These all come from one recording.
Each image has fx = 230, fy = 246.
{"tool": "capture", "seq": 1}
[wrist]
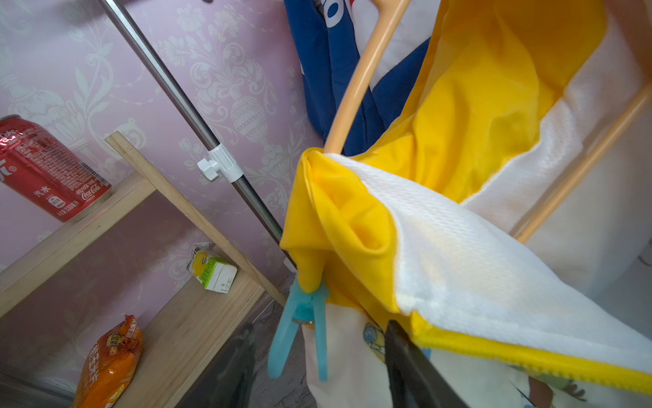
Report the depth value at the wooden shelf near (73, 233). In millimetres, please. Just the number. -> 236
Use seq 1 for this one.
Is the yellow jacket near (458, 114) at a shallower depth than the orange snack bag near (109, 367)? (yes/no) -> yes
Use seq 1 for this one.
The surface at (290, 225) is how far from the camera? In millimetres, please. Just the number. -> 103
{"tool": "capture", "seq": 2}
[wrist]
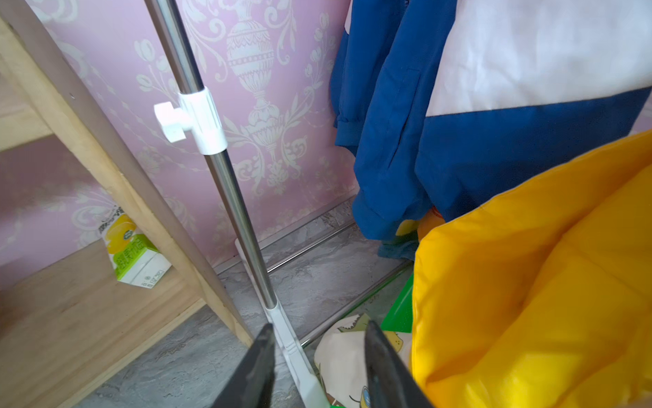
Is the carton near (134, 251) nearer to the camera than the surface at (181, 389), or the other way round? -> carton near (134, 251)
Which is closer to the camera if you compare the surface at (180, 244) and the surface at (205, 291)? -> surface at (180, 244)
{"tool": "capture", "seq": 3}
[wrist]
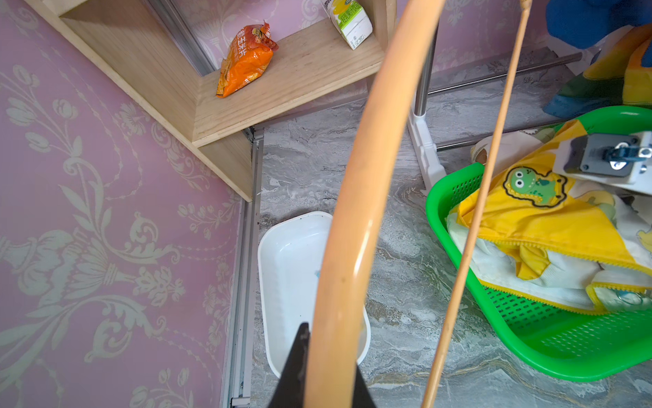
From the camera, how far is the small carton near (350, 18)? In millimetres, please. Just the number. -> 369
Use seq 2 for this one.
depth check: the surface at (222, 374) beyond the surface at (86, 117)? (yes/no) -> yes
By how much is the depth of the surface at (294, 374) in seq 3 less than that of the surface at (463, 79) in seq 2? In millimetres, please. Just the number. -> 115
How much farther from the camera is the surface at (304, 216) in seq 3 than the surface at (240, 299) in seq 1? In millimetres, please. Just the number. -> 74
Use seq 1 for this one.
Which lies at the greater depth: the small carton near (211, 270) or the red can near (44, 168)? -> small carton
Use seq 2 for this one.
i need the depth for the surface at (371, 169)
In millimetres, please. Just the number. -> 296
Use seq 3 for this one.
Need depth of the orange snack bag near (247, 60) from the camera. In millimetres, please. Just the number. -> 407
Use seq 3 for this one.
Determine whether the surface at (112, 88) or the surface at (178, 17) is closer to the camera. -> surface at (112, 88)
